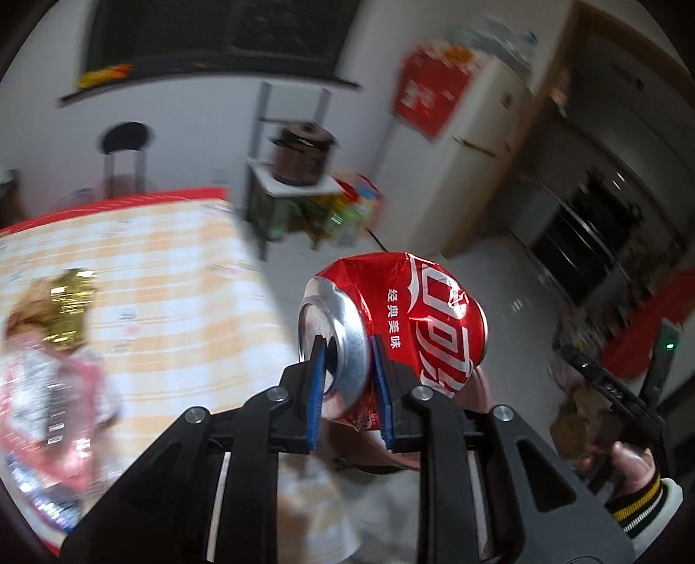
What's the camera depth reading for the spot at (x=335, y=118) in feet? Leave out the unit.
4.4

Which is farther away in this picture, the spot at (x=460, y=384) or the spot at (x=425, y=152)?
spot at (x=425, y=152)

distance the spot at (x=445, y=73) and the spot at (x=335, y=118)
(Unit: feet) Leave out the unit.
2.2

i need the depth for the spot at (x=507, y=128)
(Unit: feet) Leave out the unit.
3.7

